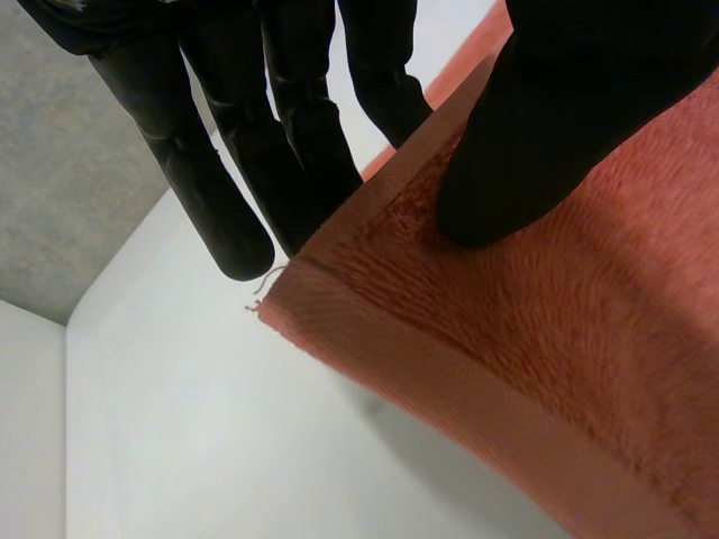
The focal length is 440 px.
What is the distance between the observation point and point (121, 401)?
39.9 centimetres

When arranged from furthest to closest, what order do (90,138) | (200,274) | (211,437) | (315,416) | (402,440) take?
(90,138), (200,274), (211,437), (315,416), (402,440)

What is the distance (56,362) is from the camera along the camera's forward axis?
55.2cm

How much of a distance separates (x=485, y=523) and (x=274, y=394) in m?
0.147

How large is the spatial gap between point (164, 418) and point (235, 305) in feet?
0.330

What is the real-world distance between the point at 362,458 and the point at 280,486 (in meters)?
0.054

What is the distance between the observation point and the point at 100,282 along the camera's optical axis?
635mm

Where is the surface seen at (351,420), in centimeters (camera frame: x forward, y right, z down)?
(22.7, -0.5, 7.6)

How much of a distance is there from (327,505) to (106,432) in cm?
27.7

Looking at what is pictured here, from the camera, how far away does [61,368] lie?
0.545 metres

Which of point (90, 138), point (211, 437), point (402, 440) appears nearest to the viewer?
point (402, 440)

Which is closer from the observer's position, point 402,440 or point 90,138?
point 402,440

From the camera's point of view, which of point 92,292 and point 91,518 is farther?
point 92,292

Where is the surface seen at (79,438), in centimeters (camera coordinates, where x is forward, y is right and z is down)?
(42.1, -27.1, 15.9)

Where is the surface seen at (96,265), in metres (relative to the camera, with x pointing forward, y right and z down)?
(0.655, -0.395, -0.012)

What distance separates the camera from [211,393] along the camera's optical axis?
0.315 meters

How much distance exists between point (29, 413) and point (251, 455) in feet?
1.107

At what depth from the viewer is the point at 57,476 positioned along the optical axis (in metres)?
0.397

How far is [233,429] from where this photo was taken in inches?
11.00

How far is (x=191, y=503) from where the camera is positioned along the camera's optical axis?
0.269 m

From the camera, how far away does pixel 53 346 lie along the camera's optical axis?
0.579 m

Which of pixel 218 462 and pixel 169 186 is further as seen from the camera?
pixel 169 186

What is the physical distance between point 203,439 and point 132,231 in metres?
0.473
